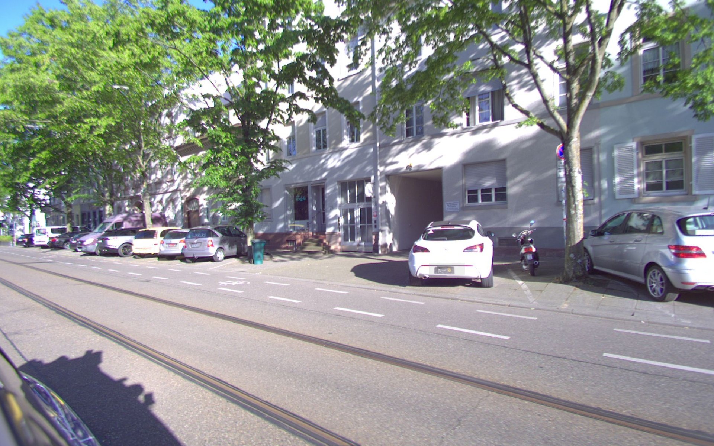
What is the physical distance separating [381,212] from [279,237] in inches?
290

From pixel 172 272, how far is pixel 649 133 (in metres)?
15.8

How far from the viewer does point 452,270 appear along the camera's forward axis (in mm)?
7831

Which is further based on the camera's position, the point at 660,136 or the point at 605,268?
the point at 660,136

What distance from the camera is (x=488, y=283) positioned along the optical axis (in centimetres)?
793

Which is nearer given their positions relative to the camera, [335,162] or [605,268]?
[605,268]

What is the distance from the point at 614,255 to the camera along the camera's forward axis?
307 inches

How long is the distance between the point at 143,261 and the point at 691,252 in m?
21.3

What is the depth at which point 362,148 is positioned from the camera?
17.3m

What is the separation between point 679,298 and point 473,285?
353 cm

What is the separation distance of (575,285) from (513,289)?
3.93 feet

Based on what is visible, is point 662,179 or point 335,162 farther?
point 335,162

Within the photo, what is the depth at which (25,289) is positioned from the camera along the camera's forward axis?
387 inches

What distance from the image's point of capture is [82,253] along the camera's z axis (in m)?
23.1

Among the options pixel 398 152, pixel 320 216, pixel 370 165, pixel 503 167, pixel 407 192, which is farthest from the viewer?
pixel 320 216

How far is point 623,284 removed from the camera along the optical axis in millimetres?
7541

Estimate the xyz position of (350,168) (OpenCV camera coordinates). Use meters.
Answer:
(-0.04, -2.46, 17.83)

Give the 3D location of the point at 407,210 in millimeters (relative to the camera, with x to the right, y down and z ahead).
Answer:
(2705, -505, 18094)

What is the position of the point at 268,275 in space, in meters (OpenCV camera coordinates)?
(-2.66, 1.68, 11.94)

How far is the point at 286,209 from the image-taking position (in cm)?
2113

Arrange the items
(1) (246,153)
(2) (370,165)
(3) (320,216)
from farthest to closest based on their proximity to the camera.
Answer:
(3) (320,216)
(2) (370,165)
(1) (246,153)

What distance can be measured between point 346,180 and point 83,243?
17.0 metres

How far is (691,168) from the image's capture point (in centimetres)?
1011
